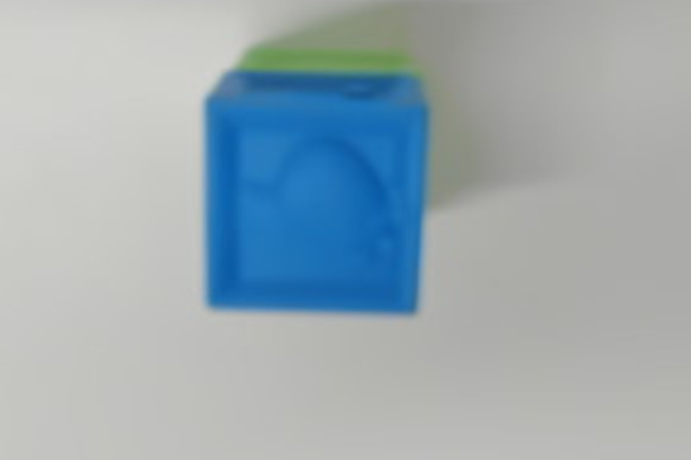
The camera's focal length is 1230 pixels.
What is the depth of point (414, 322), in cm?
42.0
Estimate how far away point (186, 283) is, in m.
0.42
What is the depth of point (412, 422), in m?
0.43
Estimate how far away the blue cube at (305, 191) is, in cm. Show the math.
Real size ≈ 5.3 cm
Edges: (208, 191), (424, 191)
Apparent size = 424 − 208 = 216 px
Depth = focal length × real size / apparent size = 1230 × 5.3 / 216 = 30.2 cm
